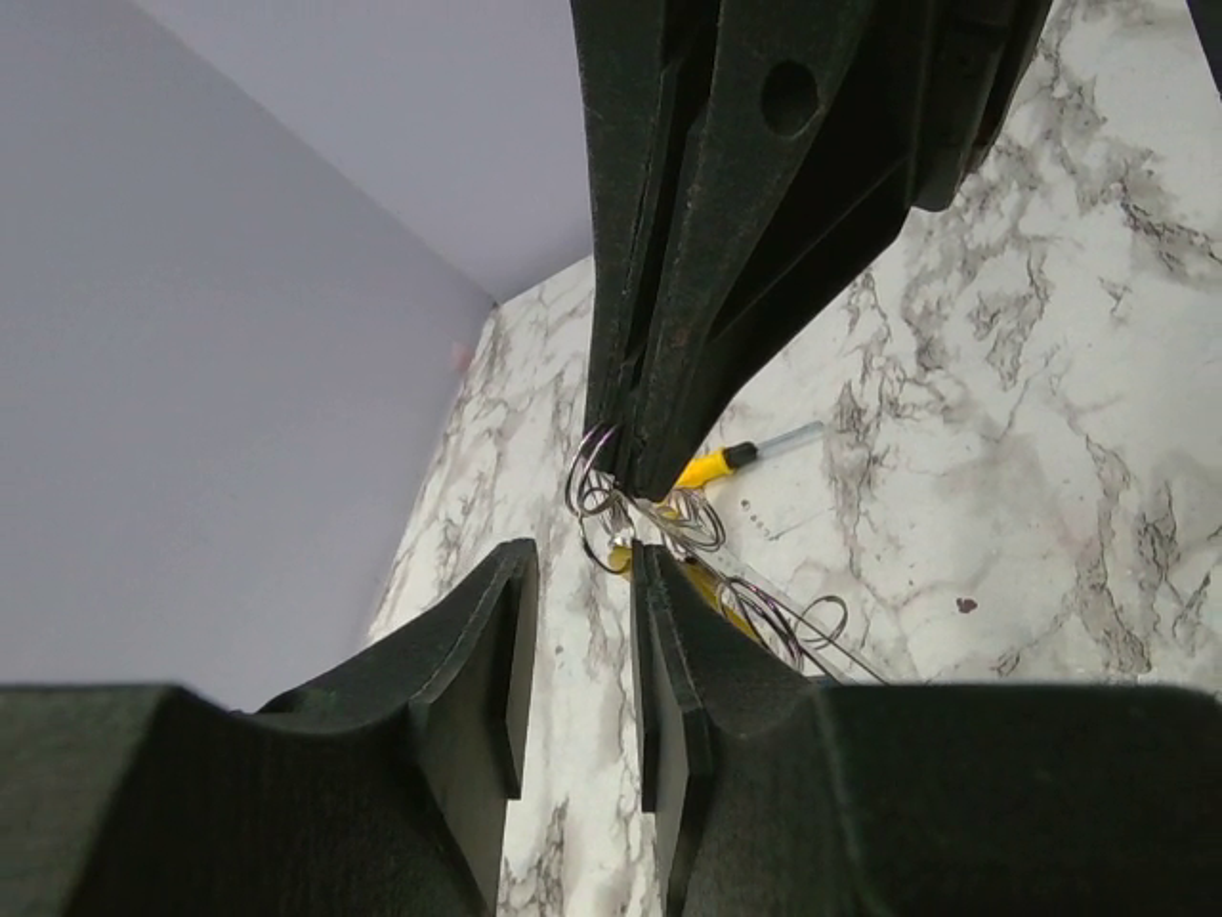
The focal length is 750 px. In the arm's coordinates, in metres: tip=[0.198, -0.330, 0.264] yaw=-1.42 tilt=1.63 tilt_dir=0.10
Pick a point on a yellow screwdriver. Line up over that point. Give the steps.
Yellow screwdriver: at (711, 467)
Where the gripper would land: (1027, 857)
Offset right in the picture ~ -0.102 m
Offset up in the picture ~ 0.255 m
Picture right, in the arm's axes = (cos(yaw), sin(yaw)) = (cos(-1.42), sin(-1.42)) = (0.150, -0.989)
Picture up, in the arm's axes = (-sin(yaw), cos(yaw)) = (0.989, 0.150)
Move = offset right * picture right + offset up * picture up = -0.102 * (0.150, -0.989) + 0.255 * (0.989, 0.150) = (0.237, 0.139) m
New position = tip + move = (0.198, -0.330) + (0.237, 0.139) = (0.435, -0.191) m
Length of the move = sqrt(0.237**2 + 0.139**2) = 0.275 m
Lined up already (within 0.02 m)? 0.275 >= 0.02, so no
